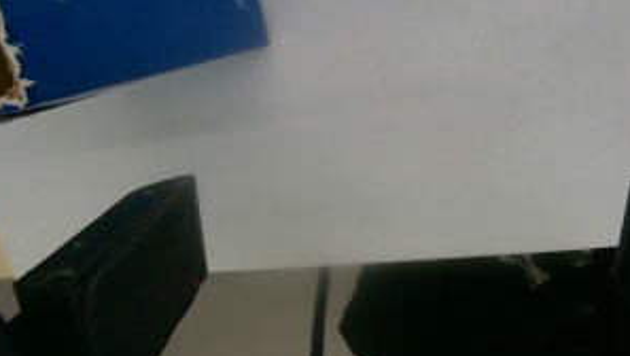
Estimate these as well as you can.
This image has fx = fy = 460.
Measured from the camera, point (x=206, y=204) sits behind point (x=62, y=85) by 18.8cm.
Measured from the camera, point (x=236, y=34) is 21.4cm away.
The distance from the camera to point (x=215, y=26) is 19.4cm.
From point (x=548, y=92) to point (x=206, y=204) it is 21.4cm.
The camera is separated from point (x=548, y=92) by 23.3cm.
